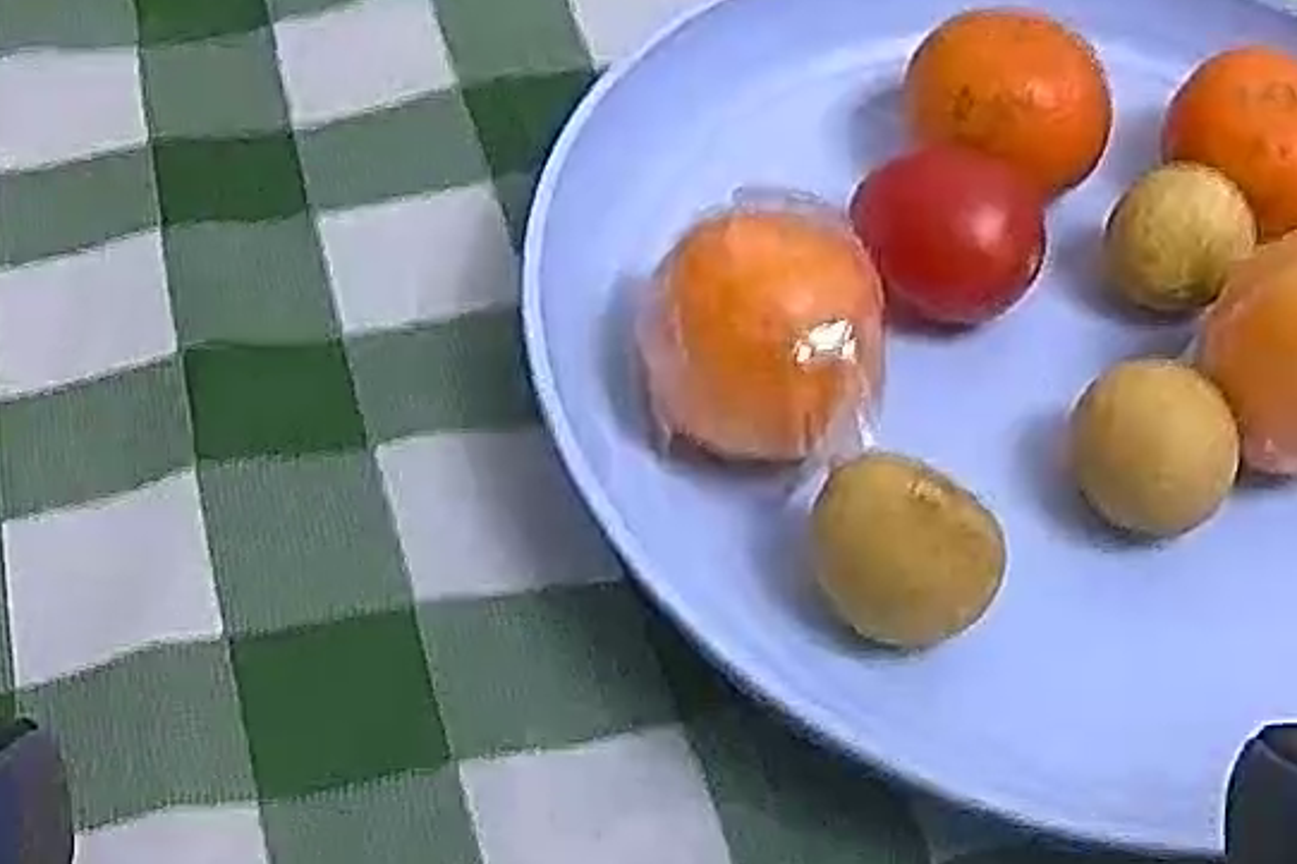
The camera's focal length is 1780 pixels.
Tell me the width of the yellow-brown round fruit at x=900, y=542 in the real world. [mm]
The real-world width of the yellow-brown round fruit at x=900, y=542 is close to 29 mm.
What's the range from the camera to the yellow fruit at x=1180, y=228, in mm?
The camera is separated from the yellow fruit at x=1180, y=228 by 297 mm.
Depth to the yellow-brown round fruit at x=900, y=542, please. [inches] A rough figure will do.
The distance between the lens and the yellow-brown round fruit at x=900, y=542 is 10 in.
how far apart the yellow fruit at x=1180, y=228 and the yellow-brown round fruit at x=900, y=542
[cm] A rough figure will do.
The segment joining the yellow fruit at x=1180, y=228 and the yellow-brown round fruit at x=900, y=542 has a length of 9 cm.
